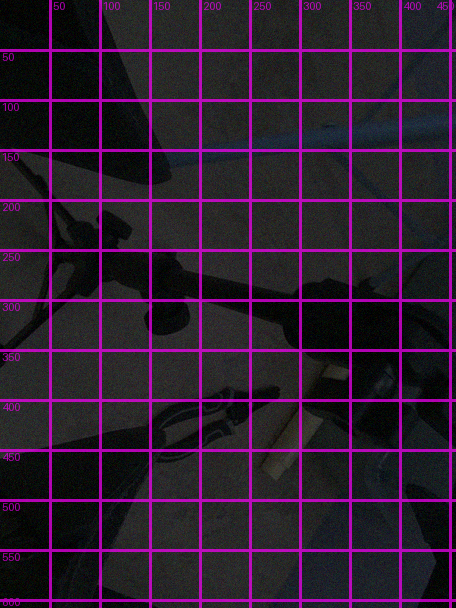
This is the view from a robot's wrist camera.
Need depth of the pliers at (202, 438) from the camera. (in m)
0.418
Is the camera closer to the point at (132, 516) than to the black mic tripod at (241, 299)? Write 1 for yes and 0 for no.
0
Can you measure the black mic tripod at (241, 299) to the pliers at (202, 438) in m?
0.312
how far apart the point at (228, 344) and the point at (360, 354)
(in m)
0.336
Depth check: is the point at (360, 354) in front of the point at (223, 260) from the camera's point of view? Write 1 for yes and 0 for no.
1
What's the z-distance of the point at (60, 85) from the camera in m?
0.090
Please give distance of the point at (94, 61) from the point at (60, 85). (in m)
0.012
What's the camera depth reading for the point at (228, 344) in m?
0.432
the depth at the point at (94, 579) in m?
0.081
